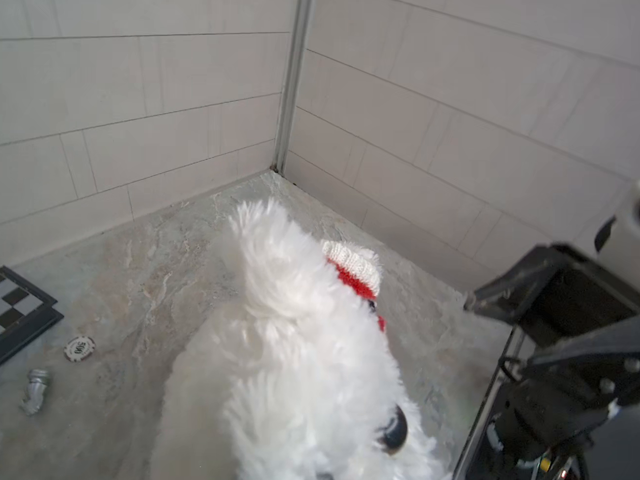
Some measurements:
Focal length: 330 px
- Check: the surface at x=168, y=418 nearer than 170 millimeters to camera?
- Yep.
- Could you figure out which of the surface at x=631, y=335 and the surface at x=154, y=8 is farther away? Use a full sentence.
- Of the two, the surface at x=631, y=335 and the surface at x=154, y=8, the farther is the surface at x=154, y=8.
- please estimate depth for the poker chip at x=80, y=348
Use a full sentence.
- The photo places the poker chip at x=80, y=348 at a depth of 455 millimeters.
